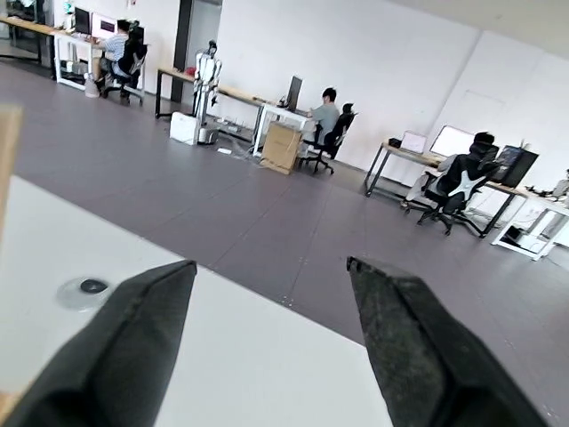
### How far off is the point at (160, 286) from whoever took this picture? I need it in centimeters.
About 7.6 centimeters.

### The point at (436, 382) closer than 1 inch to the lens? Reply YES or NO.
NO.

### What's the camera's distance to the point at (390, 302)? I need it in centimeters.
About 7.4 centimeters.

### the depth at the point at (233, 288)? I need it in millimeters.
About 392 millimeters.

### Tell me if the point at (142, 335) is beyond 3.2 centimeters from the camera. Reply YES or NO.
YES.

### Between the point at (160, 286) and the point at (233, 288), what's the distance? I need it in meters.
About 0.323 meters.

